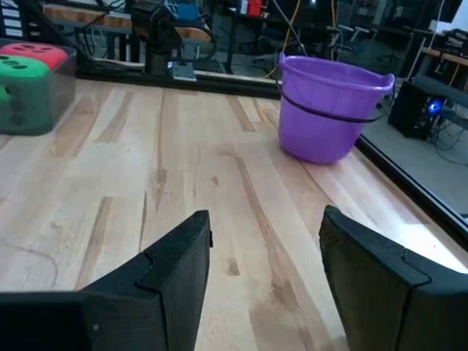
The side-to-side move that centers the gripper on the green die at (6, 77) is 29.1cm to the left.
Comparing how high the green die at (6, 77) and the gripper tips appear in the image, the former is higher.
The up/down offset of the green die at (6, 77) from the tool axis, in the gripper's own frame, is 3.0cm up.
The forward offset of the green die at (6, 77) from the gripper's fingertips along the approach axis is 29.7cm.
